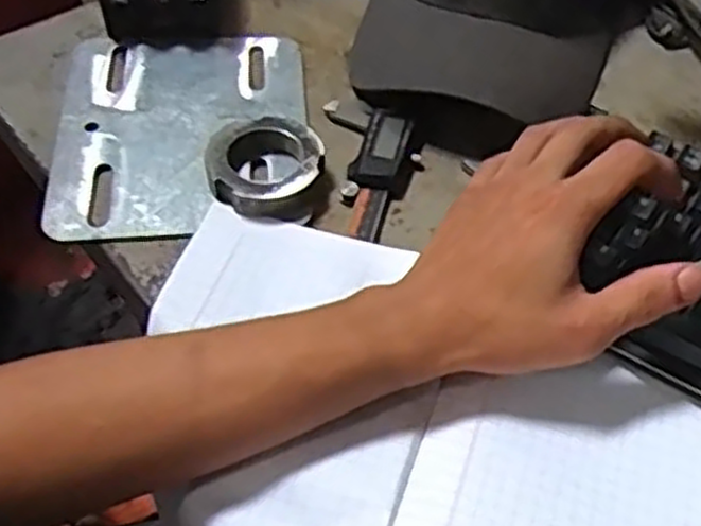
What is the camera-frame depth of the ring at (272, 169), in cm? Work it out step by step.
Edges: (204, 167), (325, 167)
Actual span parallel to the image plane: about 6.9 cm
Apparent span = 325 - 204 = 121 px
Focal length: about 850 px
Depth = focal length * actual span / apparent span = 850 * 6.9 / 121 = 48.5 cm
